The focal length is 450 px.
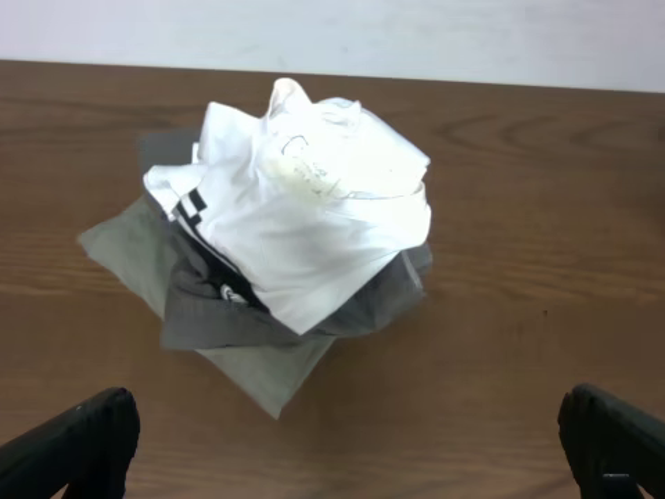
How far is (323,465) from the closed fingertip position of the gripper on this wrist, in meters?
0.356

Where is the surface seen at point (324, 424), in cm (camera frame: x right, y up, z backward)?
(-0.7, -16.7, -42.8)

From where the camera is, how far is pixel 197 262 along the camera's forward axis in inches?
16.63

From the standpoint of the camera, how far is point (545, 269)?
20.43 inches

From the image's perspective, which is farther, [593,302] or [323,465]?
[593,302]

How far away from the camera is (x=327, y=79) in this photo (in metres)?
0.655

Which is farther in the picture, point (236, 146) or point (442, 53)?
point (442, 53)

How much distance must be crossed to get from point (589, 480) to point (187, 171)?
372 millimetres

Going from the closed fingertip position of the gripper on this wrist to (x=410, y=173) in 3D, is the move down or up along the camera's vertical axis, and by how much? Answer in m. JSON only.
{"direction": "up", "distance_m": 0.107}

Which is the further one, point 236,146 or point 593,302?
point 593,302

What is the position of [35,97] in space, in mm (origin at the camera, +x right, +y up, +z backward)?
(-395, 202, -611)

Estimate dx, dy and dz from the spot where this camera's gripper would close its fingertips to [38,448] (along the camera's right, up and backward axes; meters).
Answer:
(-0.047, 0.004, 0.027)

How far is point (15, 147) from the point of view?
569 mm

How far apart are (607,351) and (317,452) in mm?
327

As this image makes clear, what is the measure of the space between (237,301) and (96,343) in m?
0.164

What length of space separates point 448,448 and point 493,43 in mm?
518

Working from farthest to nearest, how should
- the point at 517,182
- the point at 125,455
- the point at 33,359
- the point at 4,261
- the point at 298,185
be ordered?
the point at 517,182 → the point at 4,261 → the point at 33,359 → the point at 298,185 → the point at 125,455

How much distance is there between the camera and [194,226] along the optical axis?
38.2 centimetres

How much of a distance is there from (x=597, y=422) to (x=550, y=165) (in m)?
0.590

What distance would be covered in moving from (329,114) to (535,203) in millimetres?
301

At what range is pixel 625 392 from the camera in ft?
1.485

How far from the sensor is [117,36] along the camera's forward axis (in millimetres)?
601

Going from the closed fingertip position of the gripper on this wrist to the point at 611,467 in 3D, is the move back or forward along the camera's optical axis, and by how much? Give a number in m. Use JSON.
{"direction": "back", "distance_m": 0.017}

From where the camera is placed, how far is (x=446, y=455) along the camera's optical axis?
0.418 metres

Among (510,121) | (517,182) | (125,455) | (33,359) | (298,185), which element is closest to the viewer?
(125,455)

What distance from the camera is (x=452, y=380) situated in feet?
1.485

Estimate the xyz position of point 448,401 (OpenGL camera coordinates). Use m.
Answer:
(0.115, -0.151, -0.443)
